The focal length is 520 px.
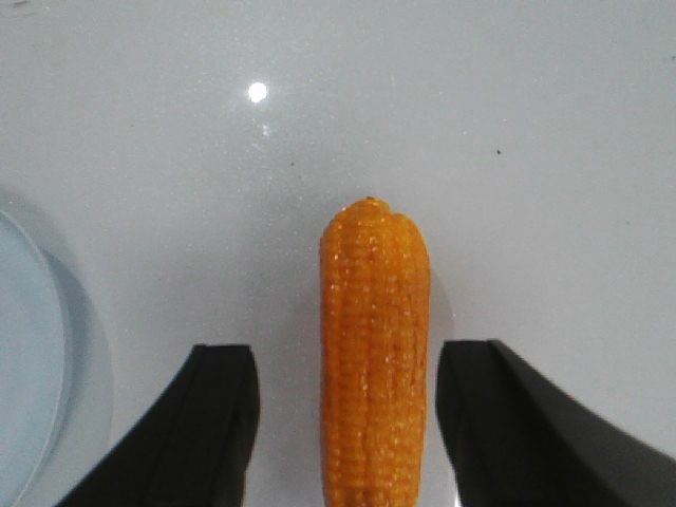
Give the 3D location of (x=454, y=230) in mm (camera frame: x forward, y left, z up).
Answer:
(243, -56, 5)

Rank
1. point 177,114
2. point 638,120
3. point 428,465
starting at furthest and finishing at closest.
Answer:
1. point 177,114
2. point 638,120
3. point 428,465

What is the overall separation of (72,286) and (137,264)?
0.112 feet

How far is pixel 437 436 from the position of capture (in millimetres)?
227

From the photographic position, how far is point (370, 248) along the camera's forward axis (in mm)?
203

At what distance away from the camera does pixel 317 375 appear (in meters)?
0.237

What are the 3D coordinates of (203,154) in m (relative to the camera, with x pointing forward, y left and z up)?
(0.265, 0.067, 0.044)

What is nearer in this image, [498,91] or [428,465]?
[428,465]

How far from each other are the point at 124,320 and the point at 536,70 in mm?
234

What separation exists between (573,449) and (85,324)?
23.7cm

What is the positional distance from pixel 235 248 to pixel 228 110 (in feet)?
0.240

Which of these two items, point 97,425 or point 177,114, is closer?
point 97,425

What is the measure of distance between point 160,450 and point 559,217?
0.691 feet

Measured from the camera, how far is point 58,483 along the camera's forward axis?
0.785 ft

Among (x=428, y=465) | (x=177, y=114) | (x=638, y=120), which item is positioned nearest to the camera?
(x=428, y=465)

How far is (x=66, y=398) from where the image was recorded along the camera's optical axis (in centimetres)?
24.4

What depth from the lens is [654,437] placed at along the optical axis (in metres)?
0.217

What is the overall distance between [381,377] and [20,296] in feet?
0.611

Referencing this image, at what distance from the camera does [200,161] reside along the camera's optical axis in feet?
0.869

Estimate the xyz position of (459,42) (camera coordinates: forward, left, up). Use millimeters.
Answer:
(263, -63, 100)

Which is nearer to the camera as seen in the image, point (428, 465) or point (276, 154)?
point (428, 465)

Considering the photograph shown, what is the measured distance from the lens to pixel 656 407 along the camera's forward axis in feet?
0.720

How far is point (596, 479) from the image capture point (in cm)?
6.8
